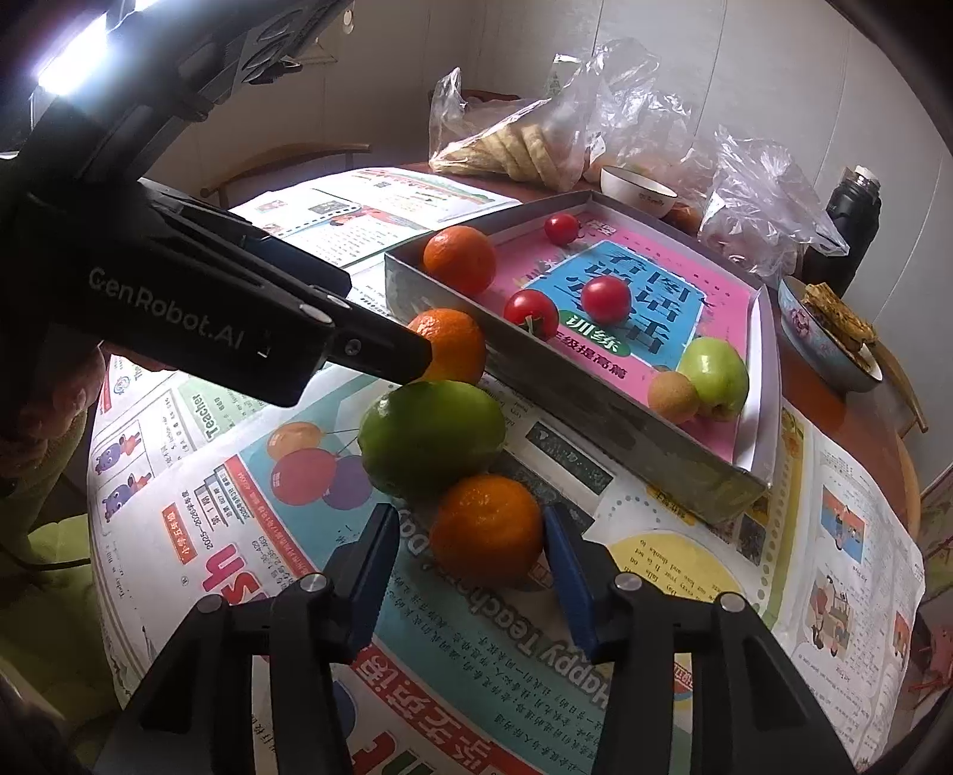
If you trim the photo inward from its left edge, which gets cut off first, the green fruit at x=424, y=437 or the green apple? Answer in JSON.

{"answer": "the green fruit"}

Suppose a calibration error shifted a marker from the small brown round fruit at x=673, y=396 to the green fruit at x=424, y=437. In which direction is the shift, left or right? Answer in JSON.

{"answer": "left"}

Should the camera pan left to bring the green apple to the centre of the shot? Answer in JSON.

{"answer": "no"}

